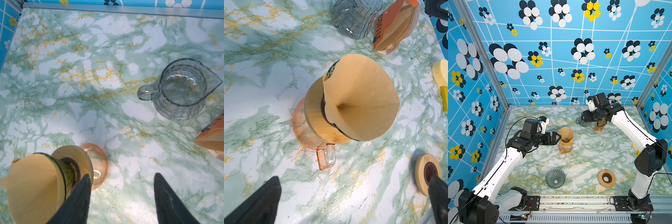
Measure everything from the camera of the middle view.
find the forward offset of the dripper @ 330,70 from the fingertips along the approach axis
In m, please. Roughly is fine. Roughly 0.10 m.
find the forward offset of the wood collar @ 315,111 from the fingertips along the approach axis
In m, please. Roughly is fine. Roughly 0.12 m.
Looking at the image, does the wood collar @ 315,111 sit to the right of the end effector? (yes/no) no
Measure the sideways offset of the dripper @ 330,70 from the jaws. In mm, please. My estimate is 23 mm left.
